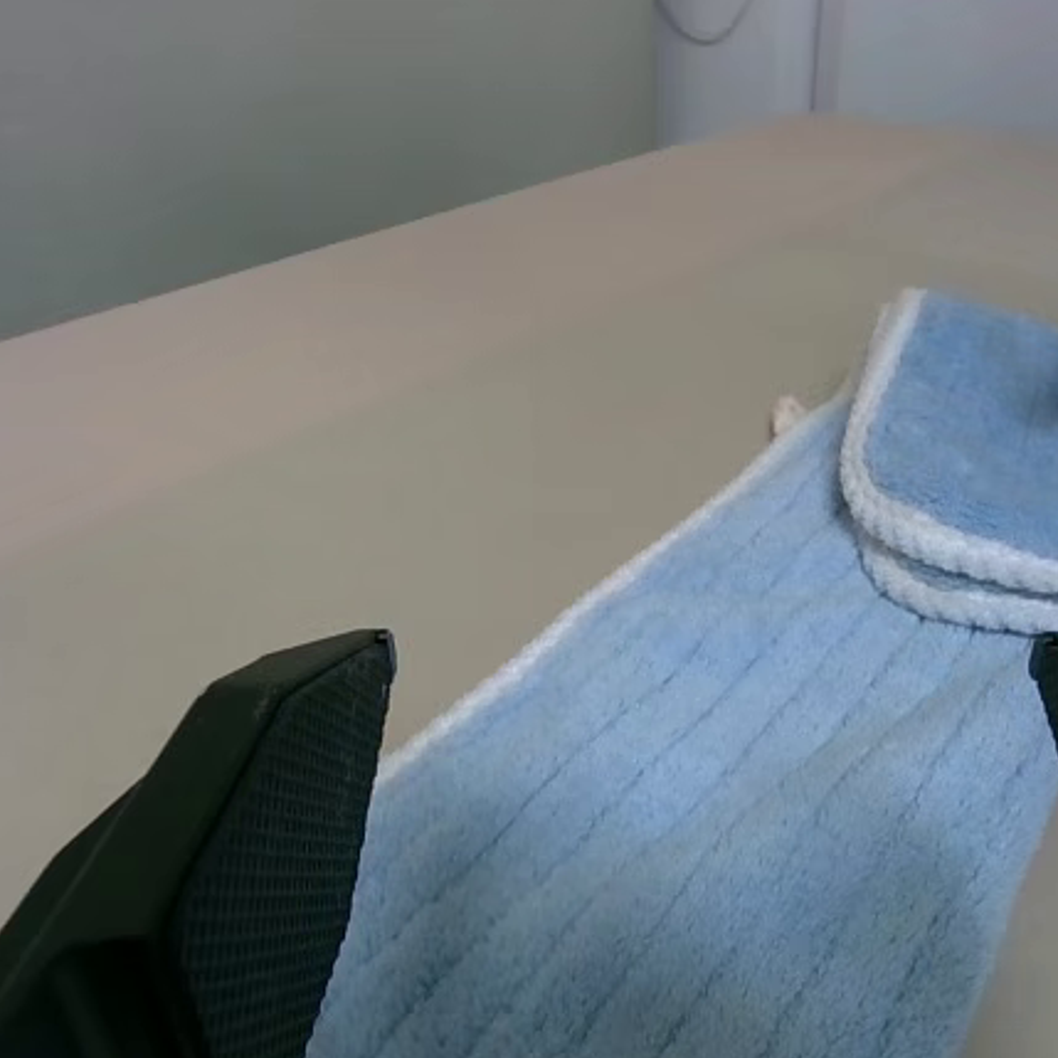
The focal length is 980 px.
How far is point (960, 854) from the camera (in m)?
0.161
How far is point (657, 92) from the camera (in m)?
0.849
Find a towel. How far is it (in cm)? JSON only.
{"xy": [691, 876], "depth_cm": 16.0}
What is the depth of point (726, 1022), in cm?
14.0
